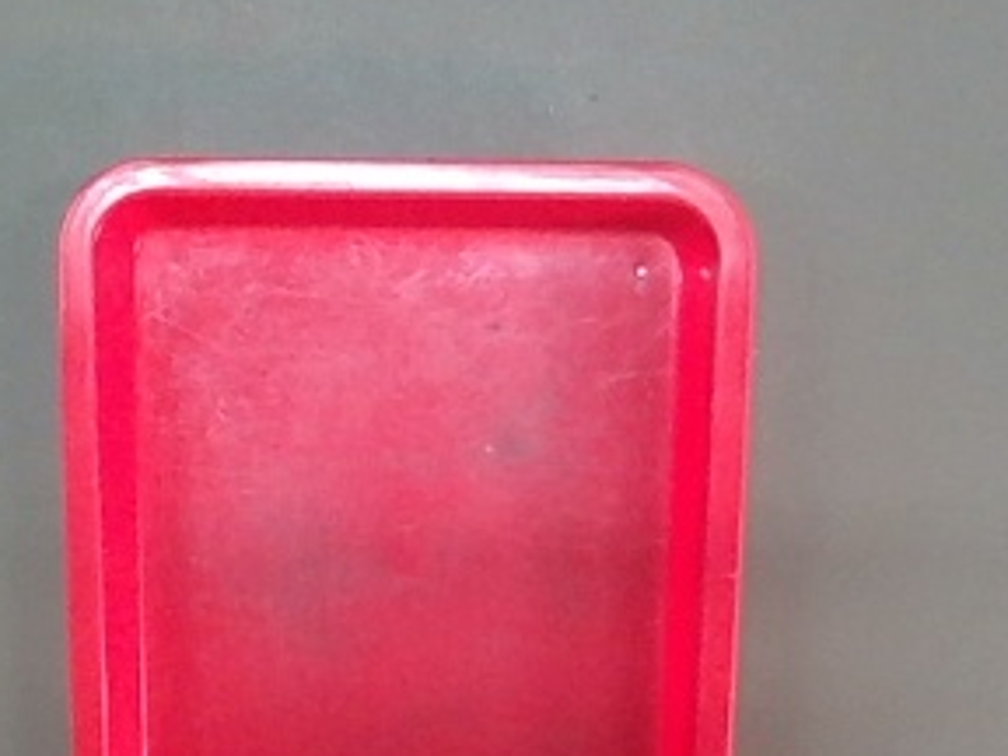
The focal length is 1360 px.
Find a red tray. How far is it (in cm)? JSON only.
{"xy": [407, 418], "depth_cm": 54.9}
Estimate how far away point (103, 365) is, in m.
0.530
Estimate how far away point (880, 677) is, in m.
0.563
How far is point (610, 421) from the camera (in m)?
0.547
